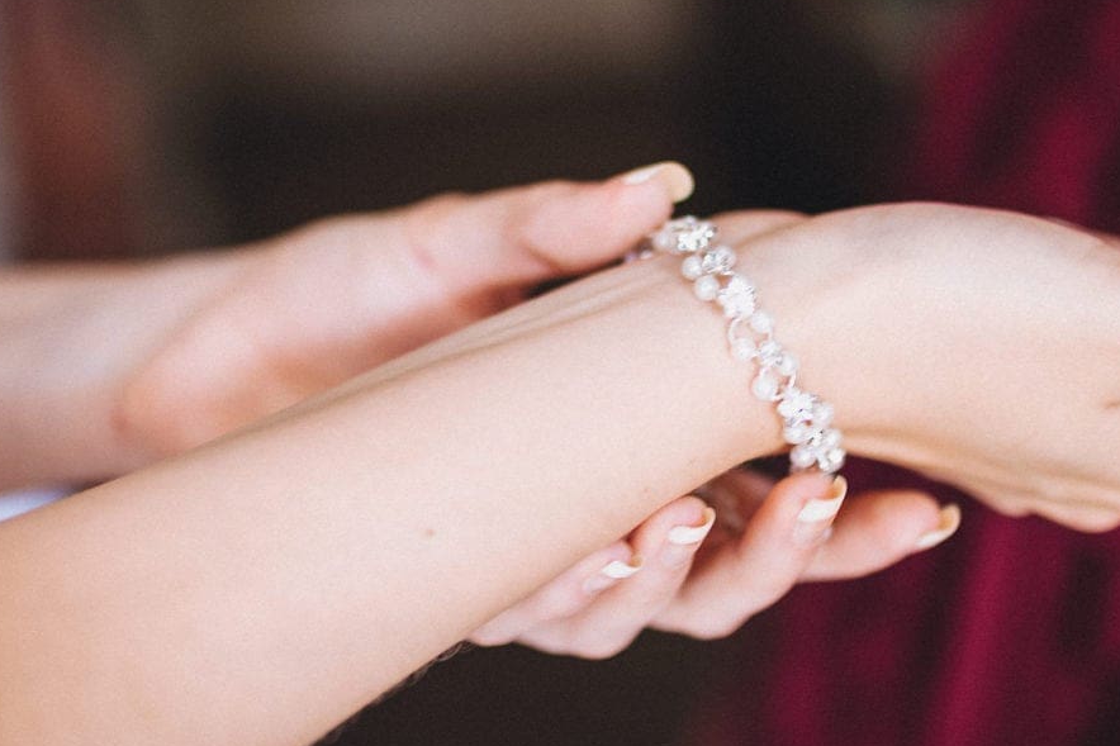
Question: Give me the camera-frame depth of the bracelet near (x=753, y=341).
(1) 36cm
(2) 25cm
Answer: (1)

